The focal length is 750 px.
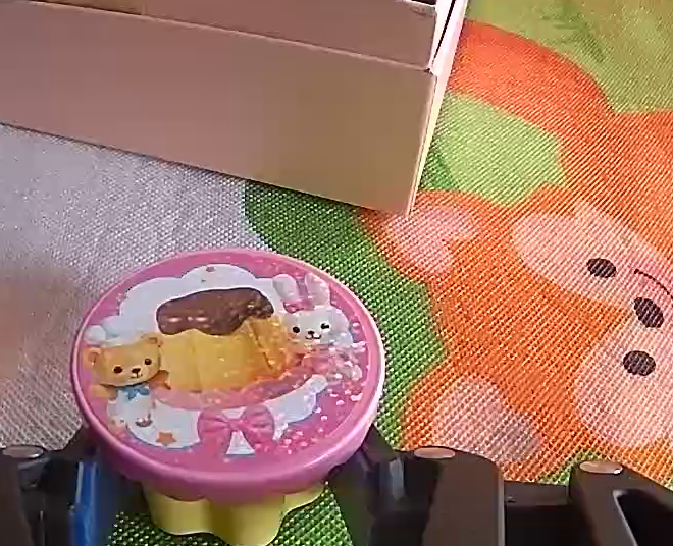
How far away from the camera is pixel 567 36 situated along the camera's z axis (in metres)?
0.301

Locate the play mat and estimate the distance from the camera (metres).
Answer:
(570, 160), 0.250 metres

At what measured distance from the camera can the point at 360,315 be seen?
127 millimetres

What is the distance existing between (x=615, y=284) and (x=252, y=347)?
0.132 metres

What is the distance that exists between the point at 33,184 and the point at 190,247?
2.21 inches

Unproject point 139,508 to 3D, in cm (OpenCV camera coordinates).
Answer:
(-4.0, 5.0, 14.9)

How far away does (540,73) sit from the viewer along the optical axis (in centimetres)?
28.4

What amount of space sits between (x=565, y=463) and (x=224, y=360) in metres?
0.093

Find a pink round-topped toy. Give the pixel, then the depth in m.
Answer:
(227,353), 0.119 m

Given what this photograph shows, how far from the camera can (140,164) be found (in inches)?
8.87

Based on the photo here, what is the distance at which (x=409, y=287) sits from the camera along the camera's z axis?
8.00 inches

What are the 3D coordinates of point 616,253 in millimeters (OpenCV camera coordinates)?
(85, -5, 220)

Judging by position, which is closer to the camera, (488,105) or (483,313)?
(483,313)

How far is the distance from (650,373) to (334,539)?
3.78 inches

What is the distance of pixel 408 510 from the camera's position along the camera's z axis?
10.0 centimetres

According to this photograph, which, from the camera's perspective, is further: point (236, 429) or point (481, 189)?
point (481, 189)

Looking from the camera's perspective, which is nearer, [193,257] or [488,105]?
[193,257]

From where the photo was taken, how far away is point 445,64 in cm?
19.9

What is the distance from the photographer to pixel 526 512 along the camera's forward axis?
0.302ft
